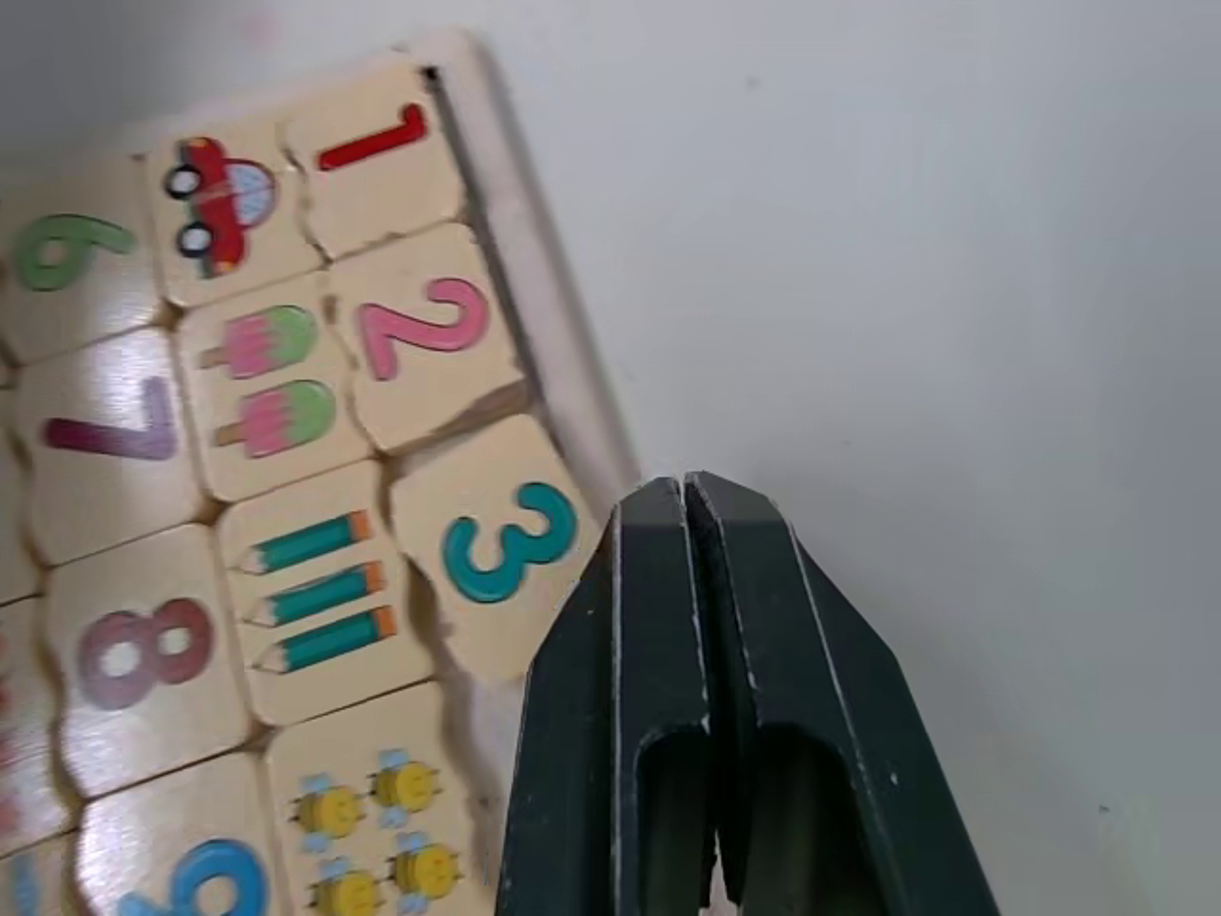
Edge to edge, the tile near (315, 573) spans 2.9 centimeters.
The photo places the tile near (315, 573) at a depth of 12.0 centimeters.
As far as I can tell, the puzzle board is 12.5 centimeters from the camera.
